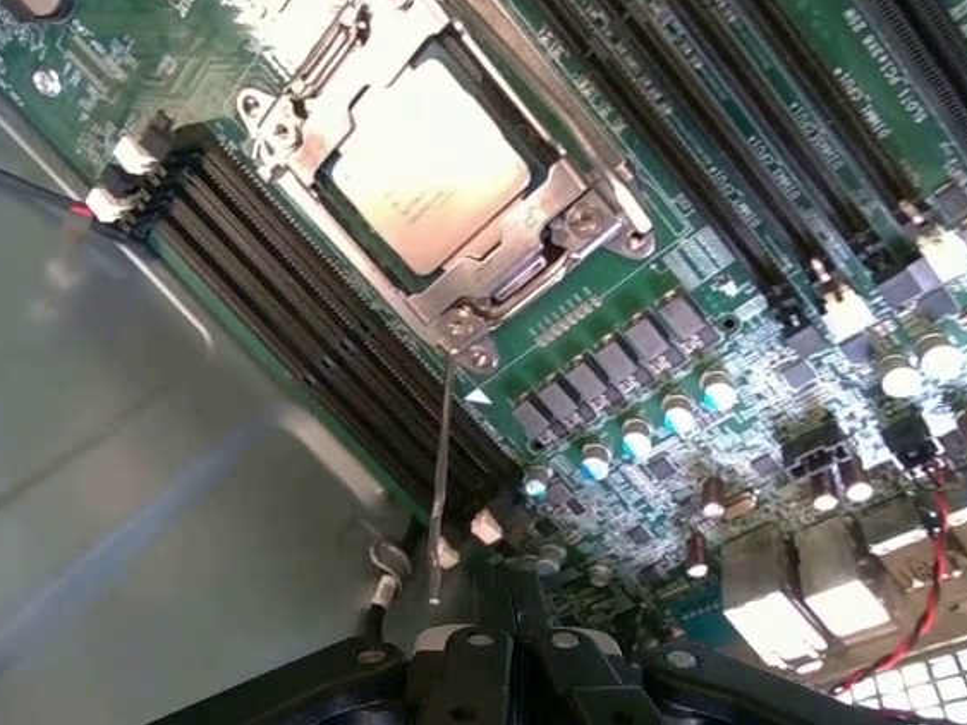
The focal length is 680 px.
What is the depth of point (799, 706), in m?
0.088
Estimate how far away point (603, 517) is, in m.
0.218
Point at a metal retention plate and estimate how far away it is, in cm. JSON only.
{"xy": [294, 112], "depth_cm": 17.8}
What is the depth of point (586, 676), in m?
0.098
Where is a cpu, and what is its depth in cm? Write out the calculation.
Position in the image: (426, 155)
Edge pixels: (364, 98), (480, 227)
Size in pixels = sqrt((480 - 364)^2 + (227 - 98)^2) = 173 px
Actual size ≈ 4.3 cm
Depth = focal length * actual size / size in pixels = 680 * 4.3 / 173 = 16.9 cm
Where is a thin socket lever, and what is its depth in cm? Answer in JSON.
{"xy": [442, 473], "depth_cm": 21.8}
